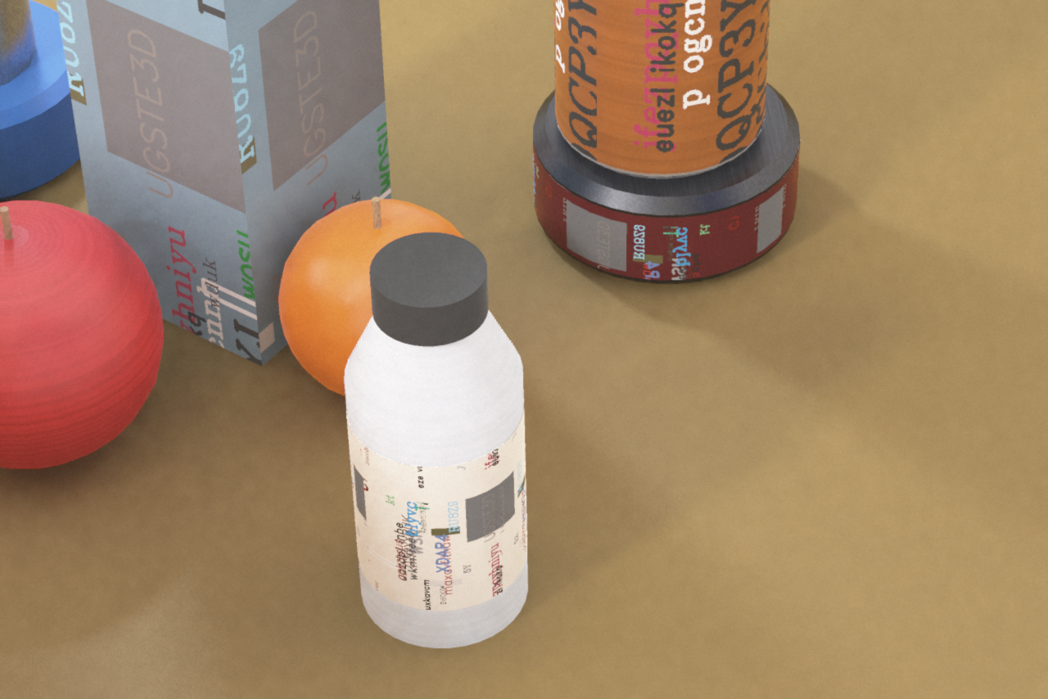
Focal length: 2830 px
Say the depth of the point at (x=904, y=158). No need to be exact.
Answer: Approximately 94 centimetres
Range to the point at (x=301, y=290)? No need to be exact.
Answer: Approximately 82 centimetres
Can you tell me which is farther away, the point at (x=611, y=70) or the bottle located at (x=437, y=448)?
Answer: The point at (x=611, y=70)
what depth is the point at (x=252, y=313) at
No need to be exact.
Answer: Approximately 85 centimetres
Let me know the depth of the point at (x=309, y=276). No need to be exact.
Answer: Approximately 82 centimetres
